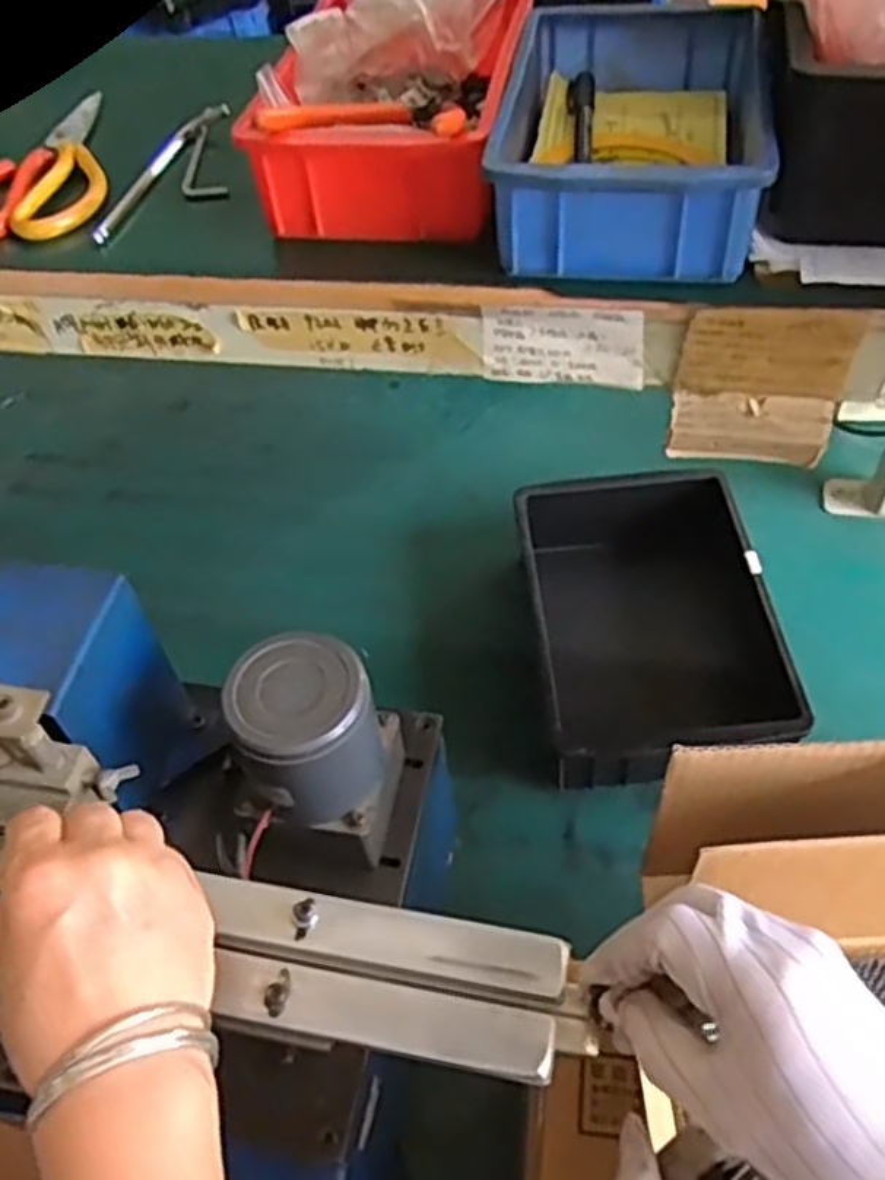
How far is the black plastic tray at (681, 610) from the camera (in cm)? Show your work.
Edge pixels: (604, 477), (653, 782)
Real span: about 27.2 cm
Span in the image = sqrt((653 - 604)^2 + (782 - 477)^2) = 309 px
Focal length: about 940 px
Depth = focal length * real span / span in the image = 940 * 27.2 / 309 = 82.7 cm
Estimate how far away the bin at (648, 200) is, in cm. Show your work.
Edge pixels: (484, 150), (778, 150)
Real span: about 15.3 cm
Span in the image = 778 - 484 = 294 px
Depth = focal length * real span / span in the image = 940 * 15.3 / 294 = 48.9 cm
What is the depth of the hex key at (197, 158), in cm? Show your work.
Edge pixels: (202, 127), (227, 199)
Real span: about 4.7 cm
Span in the image = sqrt((227 - 202)^2 + (199 - 127)^2) = 76 px
Depth = focal length * real span / span in the image = 940 * 4.7 / 76 = 58.1 cm
